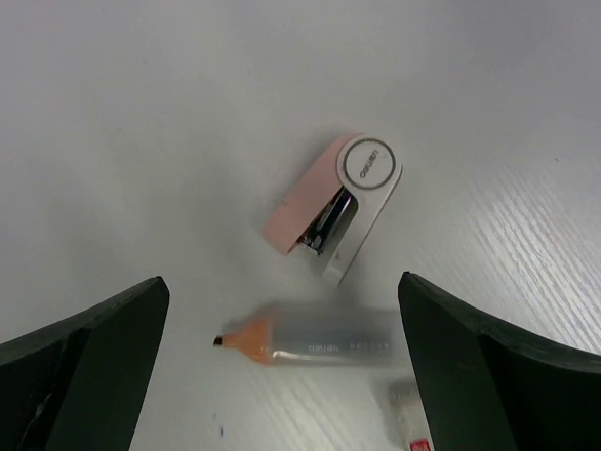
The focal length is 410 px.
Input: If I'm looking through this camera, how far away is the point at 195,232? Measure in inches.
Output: 8.1 in
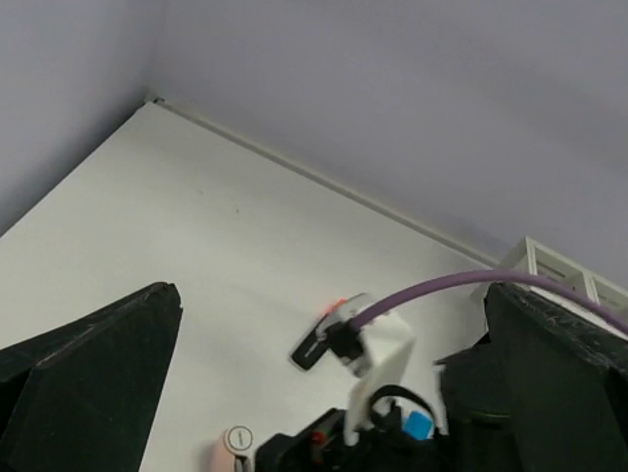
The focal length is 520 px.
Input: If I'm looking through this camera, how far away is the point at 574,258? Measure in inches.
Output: 32.1 in
